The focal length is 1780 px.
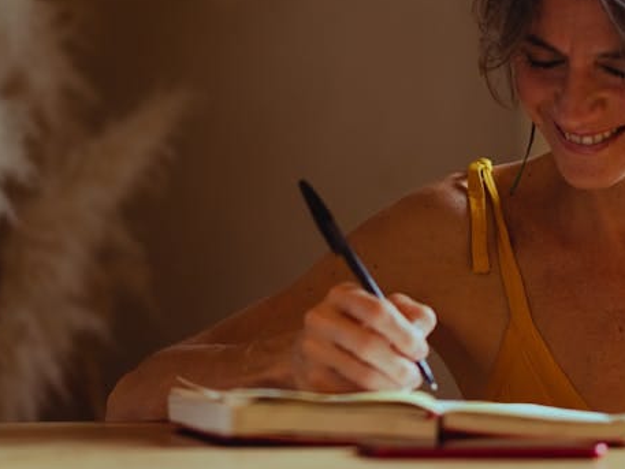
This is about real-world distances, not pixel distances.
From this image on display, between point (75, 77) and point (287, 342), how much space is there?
122 cm

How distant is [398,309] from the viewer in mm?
1272

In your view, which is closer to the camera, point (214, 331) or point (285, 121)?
point (214, 331)

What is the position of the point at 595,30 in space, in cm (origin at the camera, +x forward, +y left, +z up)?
(157, -25, 18)

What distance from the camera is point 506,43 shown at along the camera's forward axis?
1.63 m

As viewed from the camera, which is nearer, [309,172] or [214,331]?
[214,331]

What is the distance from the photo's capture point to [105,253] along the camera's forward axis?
2695 millimetres

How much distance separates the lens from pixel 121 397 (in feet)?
4.93

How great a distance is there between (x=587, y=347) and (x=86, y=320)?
105 centimetres

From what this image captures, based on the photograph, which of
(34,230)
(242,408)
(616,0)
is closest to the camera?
(242,408)

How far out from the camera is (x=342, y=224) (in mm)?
2782

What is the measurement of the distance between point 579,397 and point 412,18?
118 centimetres

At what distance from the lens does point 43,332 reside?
249 cm

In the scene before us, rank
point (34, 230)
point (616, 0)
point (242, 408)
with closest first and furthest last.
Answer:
point (242, 408) < point (616, 0) < point (34, 230)

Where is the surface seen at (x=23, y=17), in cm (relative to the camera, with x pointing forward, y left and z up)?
(245, 40, 30)

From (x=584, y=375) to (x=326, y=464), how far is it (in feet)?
2.29

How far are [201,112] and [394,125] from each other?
1.23 feet

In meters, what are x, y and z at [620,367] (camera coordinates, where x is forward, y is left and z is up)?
(1.66, -0.29, -0.12)

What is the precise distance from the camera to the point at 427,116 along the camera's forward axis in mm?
2720

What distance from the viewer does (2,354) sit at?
8.08ft

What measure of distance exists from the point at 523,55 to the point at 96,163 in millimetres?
1035

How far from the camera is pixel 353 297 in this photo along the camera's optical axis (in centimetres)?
125

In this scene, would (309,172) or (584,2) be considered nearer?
(584,2)
